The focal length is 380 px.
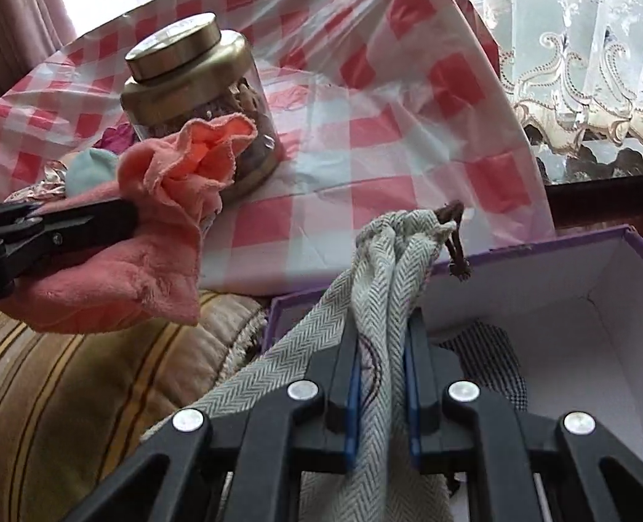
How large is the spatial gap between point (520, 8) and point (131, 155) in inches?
34.56

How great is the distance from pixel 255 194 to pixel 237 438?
32.1cm

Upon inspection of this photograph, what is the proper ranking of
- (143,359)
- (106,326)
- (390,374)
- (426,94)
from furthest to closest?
(426,94)
(143,359)
(106,326)
(390,374)

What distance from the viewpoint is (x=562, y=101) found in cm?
76.9

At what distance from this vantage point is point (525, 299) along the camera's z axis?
31.2 centimetres

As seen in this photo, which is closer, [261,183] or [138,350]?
[138,350]

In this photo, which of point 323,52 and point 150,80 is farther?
point 323,52

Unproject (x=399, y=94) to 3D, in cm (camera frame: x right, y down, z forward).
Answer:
(8.0, -18.0, 37.6)

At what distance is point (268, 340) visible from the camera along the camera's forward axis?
26.4cm

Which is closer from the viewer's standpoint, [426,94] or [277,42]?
[426,94]

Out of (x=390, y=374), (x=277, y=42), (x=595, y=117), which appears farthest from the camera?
(x=595, y=117)

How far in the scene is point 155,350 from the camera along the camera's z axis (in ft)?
0.713

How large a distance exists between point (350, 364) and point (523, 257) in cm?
22.3

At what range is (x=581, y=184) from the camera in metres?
0.923

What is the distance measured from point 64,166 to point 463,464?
0.536 metres

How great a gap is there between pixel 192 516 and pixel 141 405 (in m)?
0.150

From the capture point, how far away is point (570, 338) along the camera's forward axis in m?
0.304

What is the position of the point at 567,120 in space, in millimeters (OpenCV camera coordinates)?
(643, -366, 795)

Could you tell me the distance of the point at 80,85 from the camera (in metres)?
0.638

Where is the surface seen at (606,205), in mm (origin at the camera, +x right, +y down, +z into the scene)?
(871, -154, 918)

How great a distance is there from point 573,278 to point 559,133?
0.781 meters

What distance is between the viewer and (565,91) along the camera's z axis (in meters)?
0.736

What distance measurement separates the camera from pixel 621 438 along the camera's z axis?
9.19 inches
